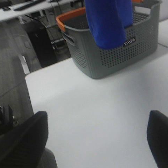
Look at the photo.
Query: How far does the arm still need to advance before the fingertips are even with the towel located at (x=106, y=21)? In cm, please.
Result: 26 centimetres
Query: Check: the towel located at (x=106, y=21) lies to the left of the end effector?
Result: No
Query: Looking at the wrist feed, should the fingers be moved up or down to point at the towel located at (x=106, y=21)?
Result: Up
